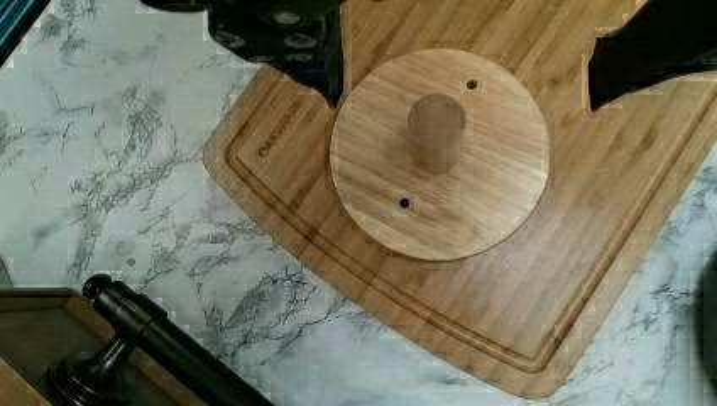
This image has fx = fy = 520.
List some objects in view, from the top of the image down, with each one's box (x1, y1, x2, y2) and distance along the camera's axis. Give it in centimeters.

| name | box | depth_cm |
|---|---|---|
| wooden cutting board | [205, 0, 717, 398] | 34.4 |
| round wooden lid | [330, 49, 550, 261] | 28.9 |
| open drawer | [0, 288, 205, 406] | 33.9 |

